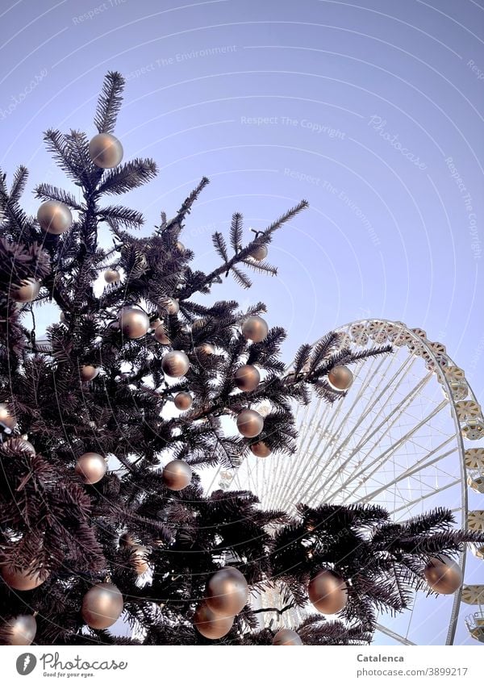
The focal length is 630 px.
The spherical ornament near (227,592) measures 0.10 meters across.
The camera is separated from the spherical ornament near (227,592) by 1.32 meters.
